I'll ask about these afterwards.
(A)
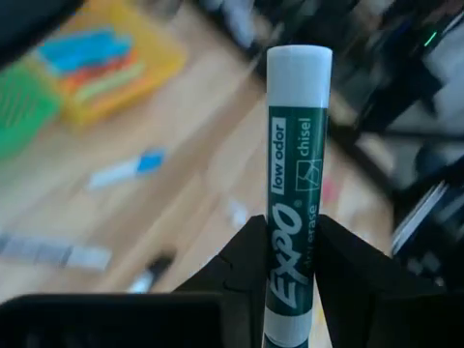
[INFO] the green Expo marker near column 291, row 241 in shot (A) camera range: 9 centimetres
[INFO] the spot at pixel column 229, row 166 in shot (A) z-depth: 43 centimetres
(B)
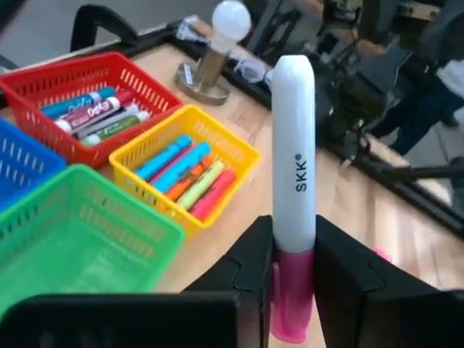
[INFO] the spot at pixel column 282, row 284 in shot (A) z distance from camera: 9 centimetres
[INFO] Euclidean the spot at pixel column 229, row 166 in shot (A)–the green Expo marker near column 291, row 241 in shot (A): 35 centimetres
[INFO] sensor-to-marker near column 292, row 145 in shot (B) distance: 8 centimetres
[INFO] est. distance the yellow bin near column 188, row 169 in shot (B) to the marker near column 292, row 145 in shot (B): 30 centimetres
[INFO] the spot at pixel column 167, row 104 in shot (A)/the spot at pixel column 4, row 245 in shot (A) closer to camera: the spot at pixel column 4, row 245 in shot (A)
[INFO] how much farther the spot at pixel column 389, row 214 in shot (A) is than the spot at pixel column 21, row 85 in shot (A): 35 centimetres
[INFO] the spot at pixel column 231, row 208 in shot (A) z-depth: 39 centimetres
